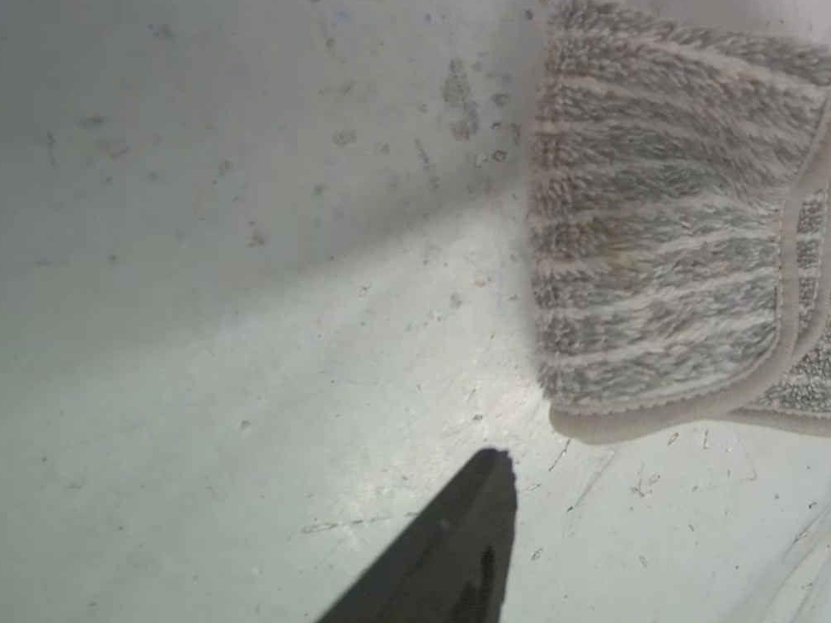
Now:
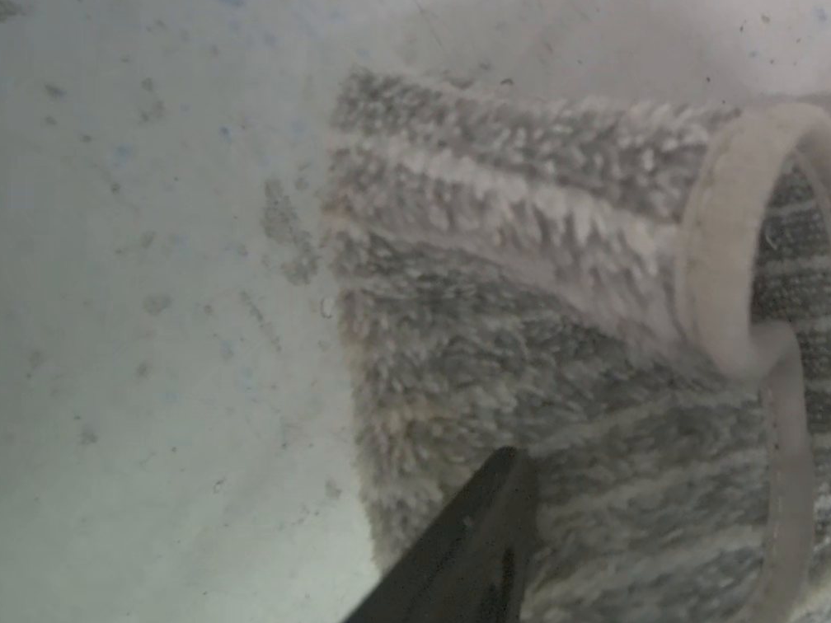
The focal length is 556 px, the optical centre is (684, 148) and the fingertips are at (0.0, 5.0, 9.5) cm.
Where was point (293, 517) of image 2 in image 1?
[419, 321]
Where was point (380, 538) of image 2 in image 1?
[566, 300]
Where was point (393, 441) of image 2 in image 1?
[583, 230]
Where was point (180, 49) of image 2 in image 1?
out of view
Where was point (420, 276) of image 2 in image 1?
[614, 125]
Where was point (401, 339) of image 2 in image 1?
[598, 163]
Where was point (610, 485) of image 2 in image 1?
[707, 277]
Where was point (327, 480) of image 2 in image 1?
[453, 293]
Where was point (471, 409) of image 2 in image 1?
[631, 214]
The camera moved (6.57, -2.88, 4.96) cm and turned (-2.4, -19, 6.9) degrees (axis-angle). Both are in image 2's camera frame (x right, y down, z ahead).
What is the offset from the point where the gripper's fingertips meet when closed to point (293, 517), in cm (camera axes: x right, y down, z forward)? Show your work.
Match in image 1: (419, 321)
Lens distortion: small
With the camera's turn undone = (419, 321) rotated by (2.4, 19, -6.9) degrees = (641, 299)
Shift in x = 641 - 293 = 348 px
Pixels from centre = 641 - 684 = -43 px
Depth = (focal length * move right - pixels from centre * move ahead) / shift = (556 * 6.57 - (-43) * 4.96) / 348 = (3652.92 - (-213.28)) / 348 = 3866.2 / 348 = 11.1 cm
Right of the camera: about -7.9 cm
Down from the camera: about 6.9 cm
From the fingertips = (right, down, depth) - fingertips = (-7.9, 6.9, 11.1) - (0.0, 5.0, 9.5) = (-7.9, 1.9, 1.6) cm
Between the fingers? no
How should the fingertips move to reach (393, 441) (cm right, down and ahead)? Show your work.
Match in image 1: (583, 230)
Lens distortion: small
With the camera's turn undone = (583, 230) rotated by (2.4, 19, -6.9) degrees = (778, 206)
Shift in x = 778 - 393 = 385 px
Pixels from centre = 778 - 684 = 94 px
Depth = (focal length * move right - pixels from centre * move ahead) / shift = (556 * 6.57 - 94 * 4.96) / 385 = (3652.92 - 466.24) / 385 = 3186.68 / 385 = 8.3 cm
Right of the camera: about -4.3 cm
Down from the camera: about 4.1 cm
From the fingertips = (right, down, depth) - fingertips = (-4.3, 4.1, 8.3) - (0.0, 5.0, 9.5) = (-4.3, -0.9, -1.2) cm
Between the fingers? maybe
